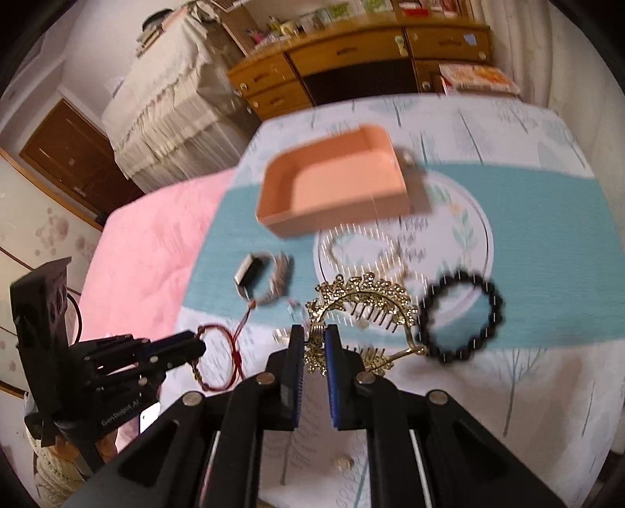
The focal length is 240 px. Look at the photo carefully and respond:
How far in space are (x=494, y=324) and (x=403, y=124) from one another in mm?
314

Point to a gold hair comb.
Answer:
[363, 301]

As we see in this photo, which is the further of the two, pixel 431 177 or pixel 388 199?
pixel 431 177

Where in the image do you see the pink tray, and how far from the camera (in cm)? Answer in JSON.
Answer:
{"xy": [336, 188], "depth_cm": 30.2}

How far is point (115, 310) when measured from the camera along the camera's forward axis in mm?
737

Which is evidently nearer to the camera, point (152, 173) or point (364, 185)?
point (364, 185)

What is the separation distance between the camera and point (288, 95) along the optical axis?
0.914 meters

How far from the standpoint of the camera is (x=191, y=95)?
0.862 meters

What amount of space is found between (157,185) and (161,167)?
1.052 ft

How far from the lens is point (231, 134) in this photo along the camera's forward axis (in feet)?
3.638

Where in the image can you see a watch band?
[266, 279]

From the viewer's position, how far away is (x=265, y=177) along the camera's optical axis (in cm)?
30.9

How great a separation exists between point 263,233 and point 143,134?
5.384ft

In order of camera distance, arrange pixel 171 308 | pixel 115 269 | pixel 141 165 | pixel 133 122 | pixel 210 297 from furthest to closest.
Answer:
pixel 141 165, pixel 133 122, pixel 115 269, pixel 171 308, pixel 210 297

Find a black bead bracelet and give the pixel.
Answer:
[461,317]

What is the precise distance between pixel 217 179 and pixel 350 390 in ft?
2.576

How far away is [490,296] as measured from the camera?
0.173 meters

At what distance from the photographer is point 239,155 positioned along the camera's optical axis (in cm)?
124.7

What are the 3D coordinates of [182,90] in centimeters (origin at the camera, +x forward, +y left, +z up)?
(86.6, 70.4, 95.6)

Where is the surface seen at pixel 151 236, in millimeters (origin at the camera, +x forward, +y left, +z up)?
(769, 628, 129)

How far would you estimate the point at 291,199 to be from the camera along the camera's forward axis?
1.074ft
